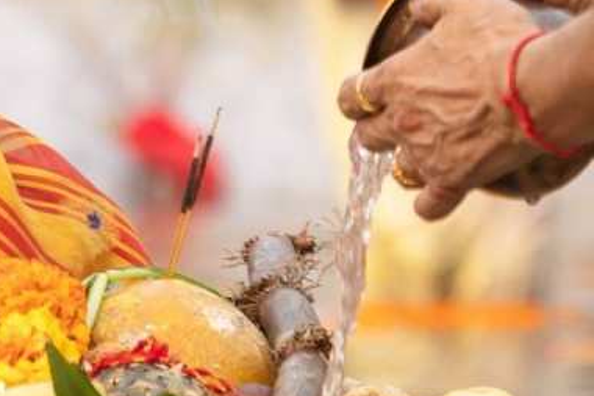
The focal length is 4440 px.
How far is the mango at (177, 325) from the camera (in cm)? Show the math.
Edges: (95, 317), (273, 368)
Real span ≈ 22.9 cm
Span in pixels = sqrt((273 - 95)^2 + (368 - 317)^2) = 185 px
Distance = focal length * real span / span in pixels = 4440 * 22.9 / 185 = 549.6 cm
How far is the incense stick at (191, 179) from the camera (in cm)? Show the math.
Edges: (218, 107), (170, 271)
Real span ≈ 23.0 cm
Span in pixels = sqrt((218 - 170)^2 + (271 - 107)^2) = 171 px
Distance = focal length * real span / span in pixels = 4440 * 23.0 / 171 = 597.2 cm
